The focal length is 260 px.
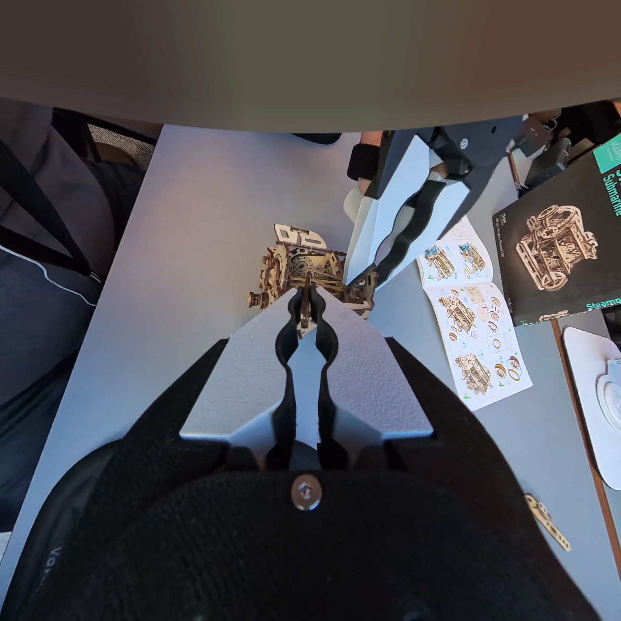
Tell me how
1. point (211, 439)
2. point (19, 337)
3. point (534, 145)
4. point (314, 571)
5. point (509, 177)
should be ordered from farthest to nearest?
point (534, 145) → point (509, 177) → point (19, 337) → point (211, 439) → point (314, 571)

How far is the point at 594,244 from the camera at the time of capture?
0.300 metres

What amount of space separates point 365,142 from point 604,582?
53.4cm

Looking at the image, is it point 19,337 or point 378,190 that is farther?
point 19,337

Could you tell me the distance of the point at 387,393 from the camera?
0.244 ft

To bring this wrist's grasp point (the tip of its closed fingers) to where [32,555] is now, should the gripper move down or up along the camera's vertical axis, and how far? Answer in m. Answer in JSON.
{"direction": "down", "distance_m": 0.138}

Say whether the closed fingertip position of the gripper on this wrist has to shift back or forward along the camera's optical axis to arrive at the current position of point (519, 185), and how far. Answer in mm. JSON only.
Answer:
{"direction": "forward", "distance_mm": 365}

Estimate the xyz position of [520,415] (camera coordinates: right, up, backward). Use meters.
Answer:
(0.263, -0.132, -0.326)

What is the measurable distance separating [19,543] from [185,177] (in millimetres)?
277

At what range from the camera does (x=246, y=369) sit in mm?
82

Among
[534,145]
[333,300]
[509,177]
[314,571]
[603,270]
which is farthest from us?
[534,145]

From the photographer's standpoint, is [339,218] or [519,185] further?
[519,185]

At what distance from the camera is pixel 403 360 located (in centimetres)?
8.6

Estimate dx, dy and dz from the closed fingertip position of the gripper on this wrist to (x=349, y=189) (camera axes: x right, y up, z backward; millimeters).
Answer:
(50, 139, -175)

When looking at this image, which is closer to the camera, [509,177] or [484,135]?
[484,135]

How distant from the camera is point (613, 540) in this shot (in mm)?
322

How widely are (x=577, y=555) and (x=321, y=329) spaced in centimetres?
44.2

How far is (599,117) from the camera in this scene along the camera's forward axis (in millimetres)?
1554

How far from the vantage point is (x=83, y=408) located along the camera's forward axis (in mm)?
170

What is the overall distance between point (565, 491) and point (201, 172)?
1.806 feet

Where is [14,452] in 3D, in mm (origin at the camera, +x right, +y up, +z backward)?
(-271, -130, -239)

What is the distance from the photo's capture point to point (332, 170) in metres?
0.327

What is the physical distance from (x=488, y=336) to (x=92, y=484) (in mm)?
411

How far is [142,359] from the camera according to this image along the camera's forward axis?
0.626 ft

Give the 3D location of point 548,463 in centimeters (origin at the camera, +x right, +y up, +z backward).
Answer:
(29.1, -18.8, -31.9)

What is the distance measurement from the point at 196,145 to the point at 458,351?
1.206ft

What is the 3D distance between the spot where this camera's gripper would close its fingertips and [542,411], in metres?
0.391
